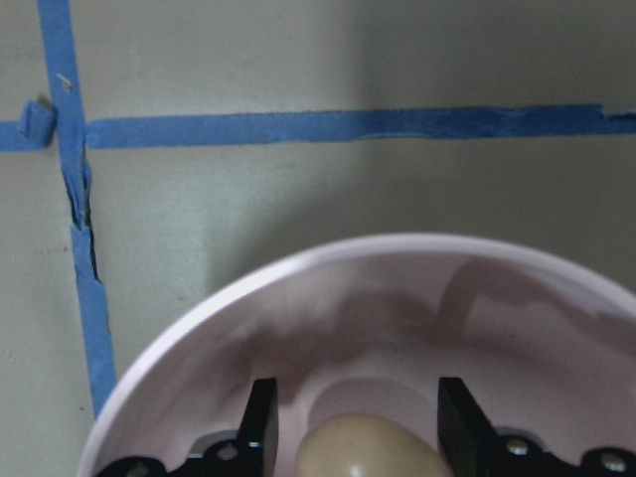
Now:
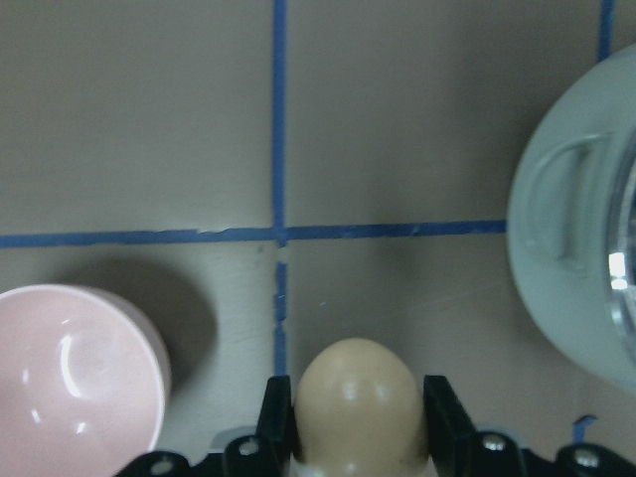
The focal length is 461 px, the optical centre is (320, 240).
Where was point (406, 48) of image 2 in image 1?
out of view
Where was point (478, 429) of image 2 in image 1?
on the gripper
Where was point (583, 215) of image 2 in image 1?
out of view
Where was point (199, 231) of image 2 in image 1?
[604, 106]
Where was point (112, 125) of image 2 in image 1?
out of view
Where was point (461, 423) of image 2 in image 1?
on the gripper
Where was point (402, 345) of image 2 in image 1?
out of view
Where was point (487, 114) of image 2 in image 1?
out of view
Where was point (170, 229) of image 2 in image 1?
[537, 101]
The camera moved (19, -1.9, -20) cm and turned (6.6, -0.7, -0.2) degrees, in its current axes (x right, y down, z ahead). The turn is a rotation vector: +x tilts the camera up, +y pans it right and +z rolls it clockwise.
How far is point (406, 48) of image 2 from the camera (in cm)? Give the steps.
Same point in image 1: out of view, so can't triangulate
Depth by eye ≈ 34.3 cm
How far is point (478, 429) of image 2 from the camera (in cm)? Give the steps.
Same point in image 1: it moves with the camera, so can't triangulate
Depth by eye ≈ 12.2 cm
